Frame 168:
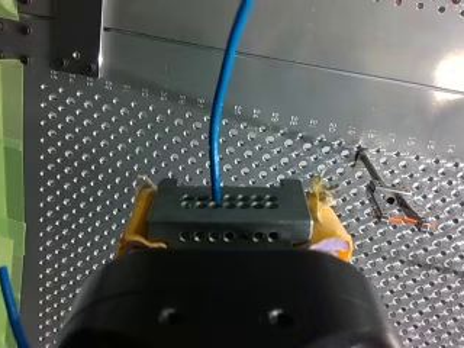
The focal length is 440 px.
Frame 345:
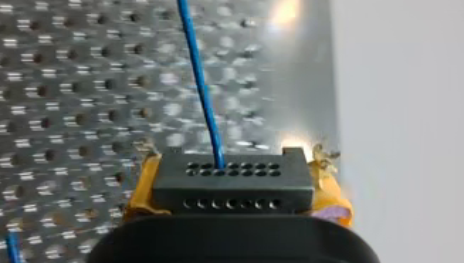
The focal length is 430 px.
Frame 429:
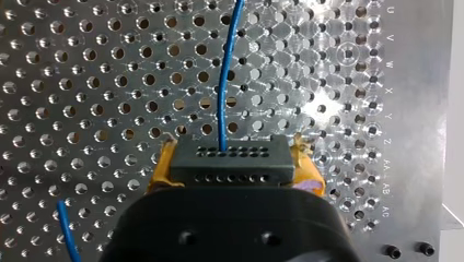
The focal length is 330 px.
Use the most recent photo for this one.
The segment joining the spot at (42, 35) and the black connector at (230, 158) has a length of twenty-one centimetres.
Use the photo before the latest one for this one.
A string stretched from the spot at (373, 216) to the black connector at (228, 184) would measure twenty-four centimetres.
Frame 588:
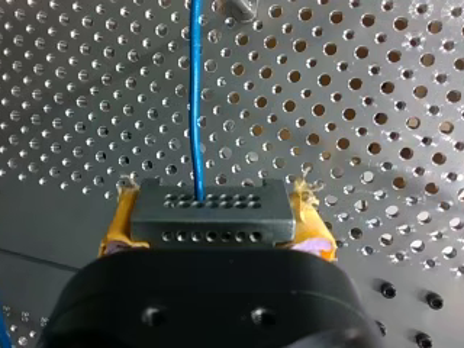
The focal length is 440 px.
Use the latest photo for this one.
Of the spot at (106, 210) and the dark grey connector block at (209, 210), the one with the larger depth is the spot at (106, 210).
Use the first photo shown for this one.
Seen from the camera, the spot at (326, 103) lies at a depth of forty-seven centimetres.
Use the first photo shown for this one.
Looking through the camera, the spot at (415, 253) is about fifty centimetres away.
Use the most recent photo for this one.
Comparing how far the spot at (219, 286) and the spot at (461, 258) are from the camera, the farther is the spot at (461, 258).
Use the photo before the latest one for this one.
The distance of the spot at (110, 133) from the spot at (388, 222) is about twenty-five centimetres.
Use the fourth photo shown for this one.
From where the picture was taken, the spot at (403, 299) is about thirty-two centimetres away.
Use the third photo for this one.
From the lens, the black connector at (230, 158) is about eleven centimetres away.
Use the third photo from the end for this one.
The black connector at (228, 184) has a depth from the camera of eleven centimetres.
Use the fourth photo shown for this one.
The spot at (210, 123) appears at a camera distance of thirty-four centimetres.
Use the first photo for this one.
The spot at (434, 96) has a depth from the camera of forty-five centimetres.
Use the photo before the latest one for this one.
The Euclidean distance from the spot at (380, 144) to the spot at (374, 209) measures six centimetres.
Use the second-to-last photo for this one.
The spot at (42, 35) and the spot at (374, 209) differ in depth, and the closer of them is the spot at (42, 35).
